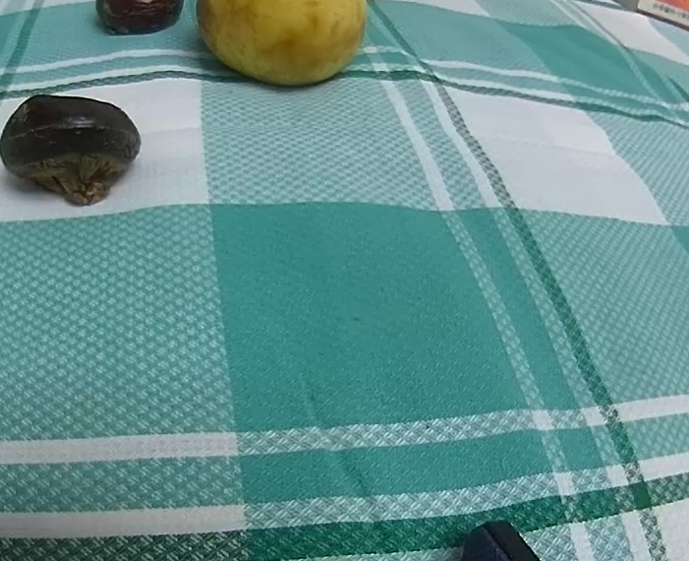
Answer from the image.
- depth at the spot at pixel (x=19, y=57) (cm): 22.3
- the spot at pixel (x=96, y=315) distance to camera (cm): 13.6
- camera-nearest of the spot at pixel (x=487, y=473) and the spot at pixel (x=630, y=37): spot at pixel (x=487, y=473)
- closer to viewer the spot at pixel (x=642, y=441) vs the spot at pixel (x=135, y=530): spot at pixel (x=135, y=530)
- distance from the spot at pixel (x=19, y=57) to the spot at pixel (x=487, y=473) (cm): 23.9
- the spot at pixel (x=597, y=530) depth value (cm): 12.0
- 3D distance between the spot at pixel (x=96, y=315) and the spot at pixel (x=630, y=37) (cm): 39.0
